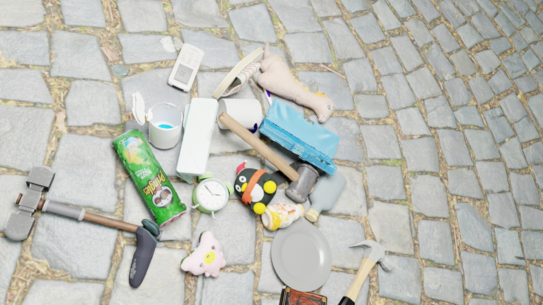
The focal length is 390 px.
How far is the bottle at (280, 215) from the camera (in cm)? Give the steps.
Opposite edges: (261, 220), (304, 210)
Real span ≈ 11.2 cm
Span in pixels = √((304 − 261)² + (220 − 210)²) = 44 px
Depth = focal length × real span / span in pixels = 390 × 11.2 / 44 = 99.3 cm
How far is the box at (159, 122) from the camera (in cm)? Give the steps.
Opposite edges: (133, 93), (172, 147)
Real span ≈ 15.2 cm
Span in pixels = √((172 − 133)² + (147 − 93)²) = 67 px
Depth = focal length × real span / span in pixels = 390 × 15.2 / 67 = 88.5 cm
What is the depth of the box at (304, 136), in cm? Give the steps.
Opposite edges: (262, 121), (336, 167)
Real span ≈ 24.1 cm
Span in pixels = √((336 − 262)² + (167 − 121)²) = 87 px
Depth = focal length × real span / span in pixels = 390 × 24.1 / 87 = 108.0 cm
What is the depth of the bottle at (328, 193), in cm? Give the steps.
Opposite edges: (338, 171), (309, 221)
Real span ≈ 15.8 cm
Span in pixels = √((338 − 309)² + (221 − 171)²) = 58 px
Depth = focal length × real span / span in pixels = 390 × 15.8 / 58 = 106.2 cm
